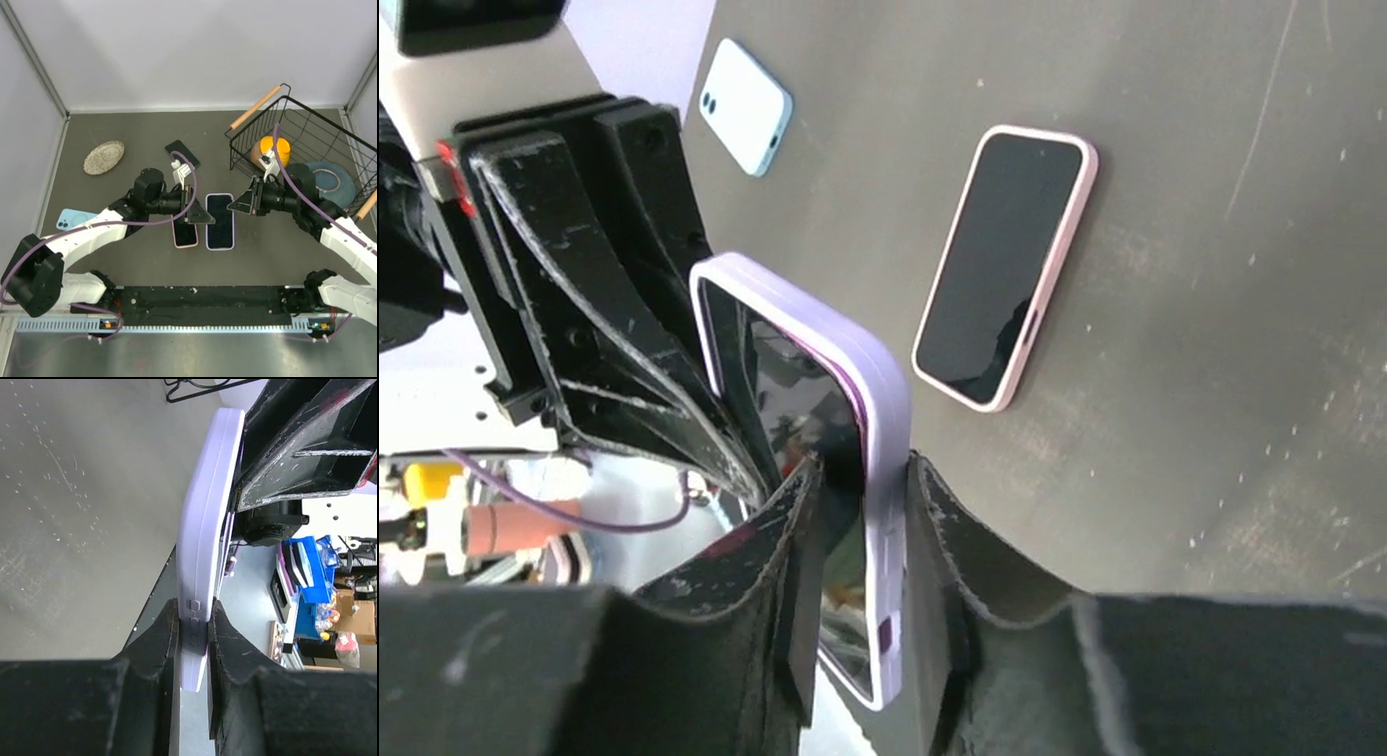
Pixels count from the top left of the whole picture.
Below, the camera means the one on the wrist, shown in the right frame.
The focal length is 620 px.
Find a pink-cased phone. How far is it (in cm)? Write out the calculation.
Location: (1005, 268)
Edge pixels: (951, 396), (1048, 132)
Apparent span = √((1048 - 951)² + (396 - 132)²) = 281 px
Actual span ≈ 15.2 cm
Distance from the camera = focal length · actual span / apparent span = 620 · 15.2 / 281 = 33.5 cm
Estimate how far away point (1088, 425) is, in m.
0.31
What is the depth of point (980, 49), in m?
0.37
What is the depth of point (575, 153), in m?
0.18
